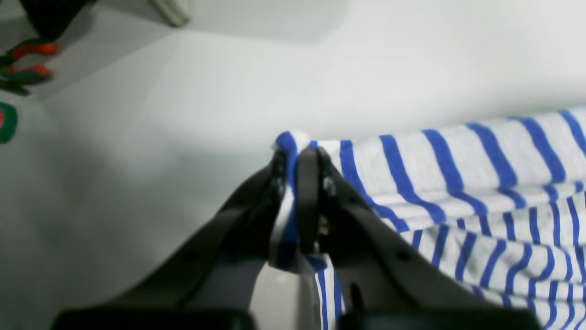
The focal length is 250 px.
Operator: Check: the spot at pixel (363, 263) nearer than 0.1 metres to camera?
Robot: Yes
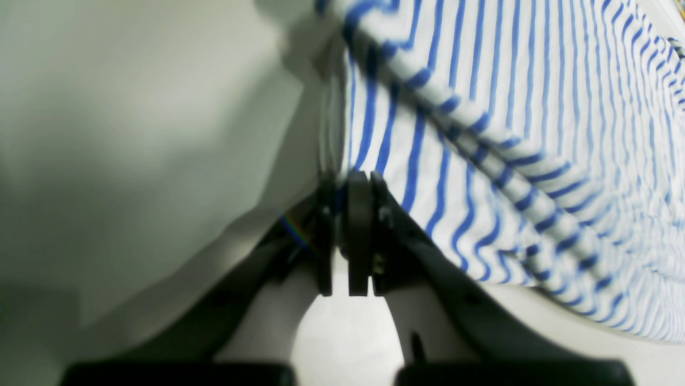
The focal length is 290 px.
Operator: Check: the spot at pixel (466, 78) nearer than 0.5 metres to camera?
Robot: Yes
